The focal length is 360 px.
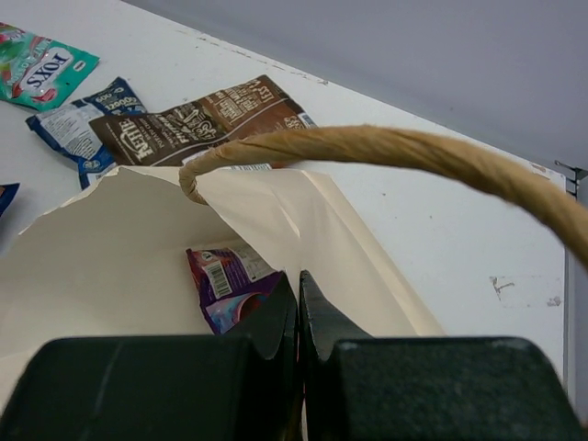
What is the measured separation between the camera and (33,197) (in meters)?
0.459

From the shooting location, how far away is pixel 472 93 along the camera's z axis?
0.602 meters

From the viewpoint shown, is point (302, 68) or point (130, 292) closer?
point (130, 292)

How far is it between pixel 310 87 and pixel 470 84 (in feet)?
0.875

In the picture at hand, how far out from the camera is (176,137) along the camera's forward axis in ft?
1.525

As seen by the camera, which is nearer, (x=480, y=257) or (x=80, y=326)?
(x=80, y=326)

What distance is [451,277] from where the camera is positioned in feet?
1.622

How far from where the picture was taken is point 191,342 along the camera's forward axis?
1.34 inches

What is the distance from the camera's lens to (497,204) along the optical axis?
1.857 feet

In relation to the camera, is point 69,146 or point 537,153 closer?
point 69,146

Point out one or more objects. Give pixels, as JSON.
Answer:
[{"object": "cord handle", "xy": [387, 152]}]

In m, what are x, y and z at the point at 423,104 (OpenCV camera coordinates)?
(0.219, -0.219, 0.646)

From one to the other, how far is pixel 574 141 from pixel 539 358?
2.427 feet

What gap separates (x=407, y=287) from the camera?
1.574 feet

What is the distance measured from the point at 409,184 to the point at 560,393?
1.815ft

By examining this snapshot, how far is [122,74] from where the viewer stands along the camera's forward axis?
1.901ft

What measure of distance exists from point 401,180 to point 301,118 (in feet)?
0.591

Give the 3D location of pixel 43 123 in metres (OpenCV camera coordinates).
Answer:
(-0.339, -0.135, 0.469)
